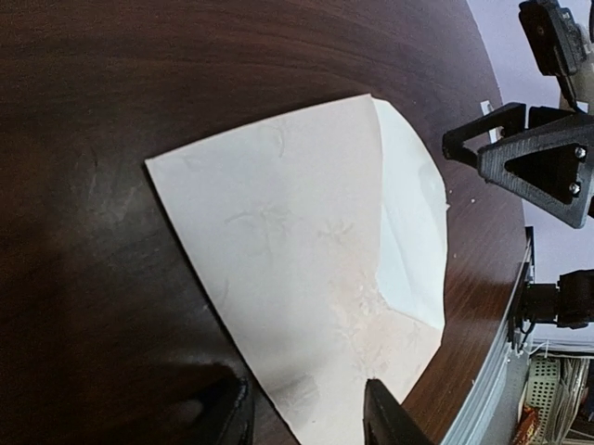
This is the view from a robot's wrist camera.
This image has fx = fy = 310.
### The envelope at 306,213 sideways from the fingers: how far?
0.1 cm to the left

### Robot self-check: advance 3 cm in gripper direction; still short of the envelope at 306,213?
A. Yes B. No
A.

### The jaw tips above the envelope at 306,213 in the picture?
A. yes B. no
B.

